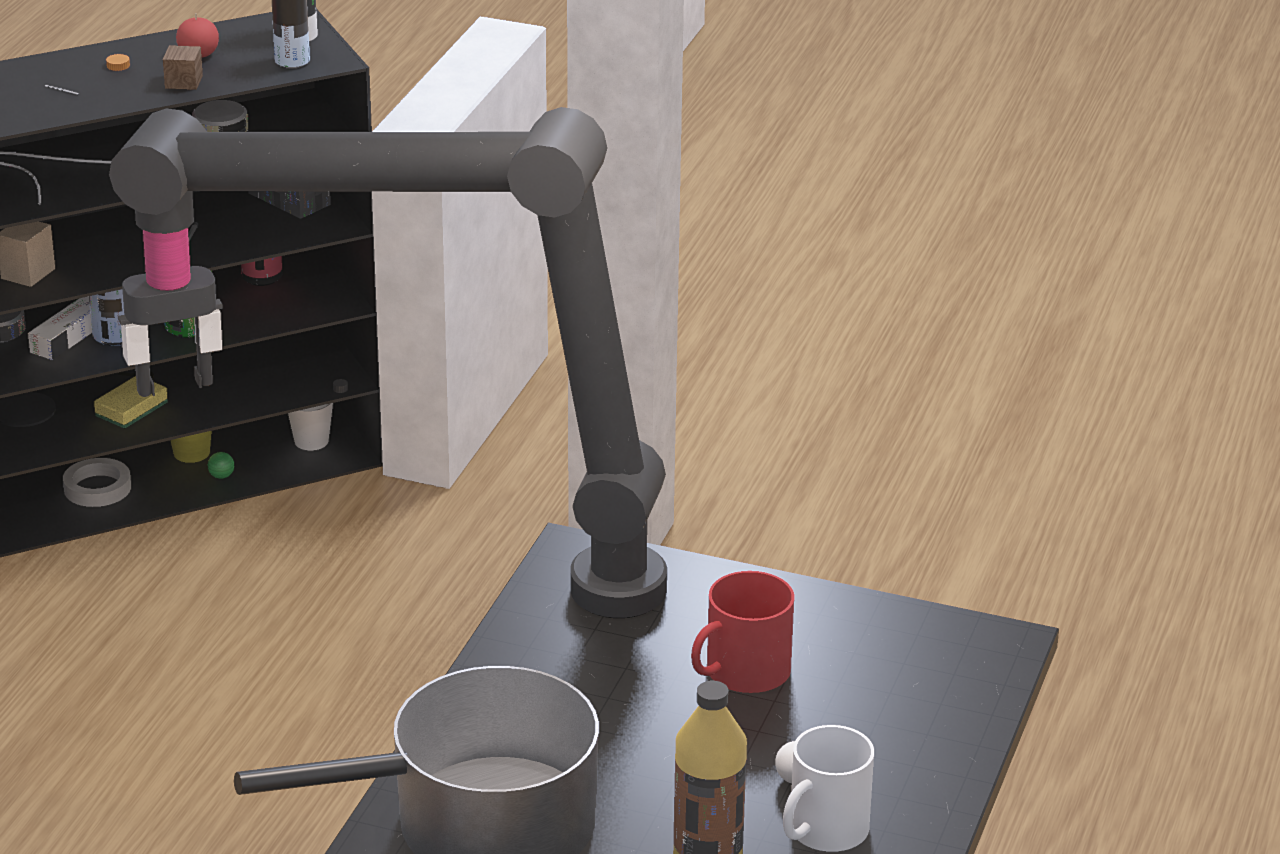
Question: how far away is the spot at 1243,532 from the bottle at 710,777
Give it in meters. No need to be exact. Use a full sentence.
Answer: The bottle at 710,777 and the spot at 1243,532 sit about 2.2 m from each other.

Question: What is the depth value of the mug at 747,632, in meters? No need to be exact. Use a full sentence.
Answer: The mug at 747,632 is at a depth of 3.3 m.

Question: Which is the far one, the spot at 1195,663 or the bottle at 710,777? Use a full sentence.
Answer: Given the spot at 1195,663 and the bottle at 710,777, the farther one from the lens is the spot at 1195,663.

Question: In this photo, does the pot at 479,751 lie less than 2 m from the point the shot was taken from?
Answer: Nope

